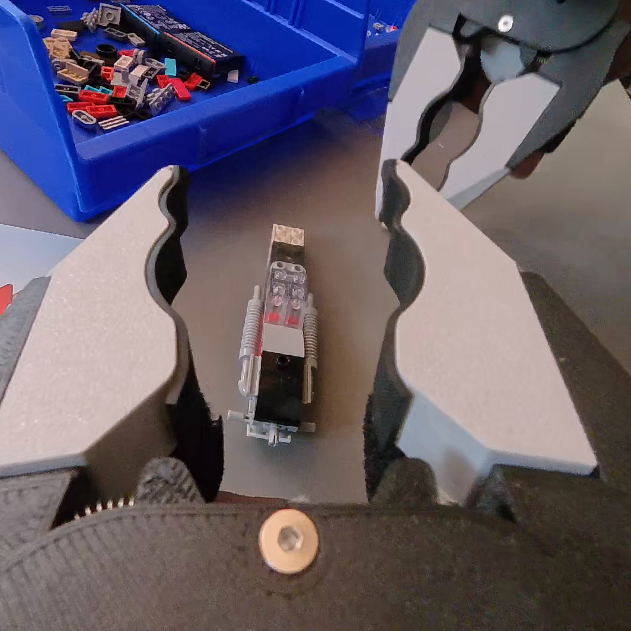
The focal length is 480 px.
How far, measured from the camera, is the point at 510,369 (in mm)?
79

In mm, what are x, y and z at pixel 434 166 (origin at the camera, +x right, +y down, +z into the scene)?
(85, -110, 328)

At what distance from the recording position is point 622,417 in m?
0.073

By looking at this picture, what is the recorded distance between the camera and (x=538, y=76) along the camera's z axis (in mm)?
202

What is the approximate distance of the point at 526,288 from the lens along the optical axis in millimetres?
92

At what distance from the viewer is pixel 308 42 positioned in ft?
0.955

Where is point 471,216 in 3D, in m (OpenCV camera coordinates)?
(0.099, -0.068, 0.304)

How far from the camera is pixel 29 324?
3.17 inches

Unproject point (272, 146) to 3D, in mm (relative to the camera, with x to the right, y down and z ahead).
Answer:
(-28, -114, 294)

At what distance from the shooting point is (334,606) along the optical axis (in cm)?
5.3

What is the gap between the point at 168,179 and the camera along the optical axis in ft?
0.376

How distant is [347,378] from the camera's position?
0.212 meters
